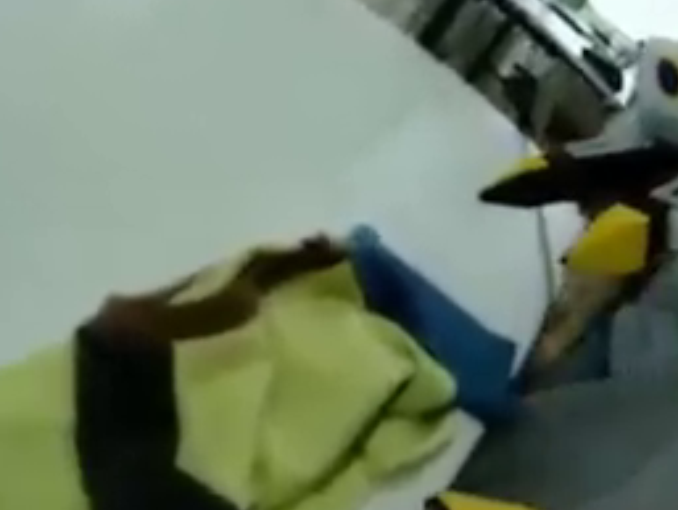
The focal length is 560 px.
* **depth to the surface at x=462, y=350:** 38.4 centimetres.
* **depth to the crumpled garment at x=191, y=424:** 22.8 centimetres.
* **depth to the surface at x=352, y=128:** 51.9 centimetres.
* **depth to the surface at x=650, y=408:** 31.1 centimetres.
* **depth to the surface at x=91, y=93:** 36.5 centimetres.
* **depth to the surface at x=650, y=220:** 21.6 centimetres.
